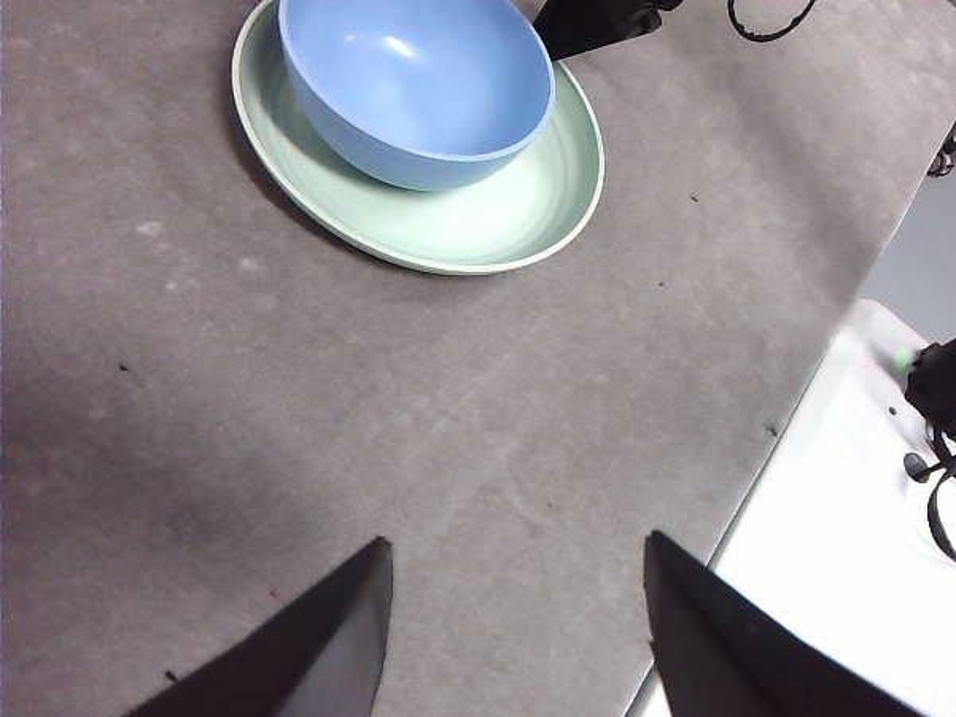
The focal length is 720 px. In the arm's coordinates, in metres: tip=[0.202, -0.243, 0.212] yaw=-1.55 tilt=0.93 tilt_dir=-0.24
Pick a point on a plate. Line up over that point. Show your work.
Plate: at (509, 209)
Where the gripper would land: (365, 697)
Offset right in the image ≈ 0.052 m
Offset up in the image ≈ 0.254 m
Image right, in the arm's axes = (cos(yaw), sin(yaw)) = (cos(-1.55), sin(-1.55)) = (0.021, -1.000)
Image up, in the arm's axes = (-sin(yaw), cos(yaw)) = (1.000, 0.021)
Move = offset right × image right + offset up × image up = 0.052 × (0.021, -1.000) + 0.254 × (1.000, 0.021) = (0.255, -0.047) m
New position = tip + move = (0.202, -0.243) + (0.255, -0.047) = (0.457, -0.290) m
Length of the move = √(0.255² + (-0.047)²) = 0.259 m
Lined up already (within 0.02 m)? 0.259 ≥ 0.02, so no
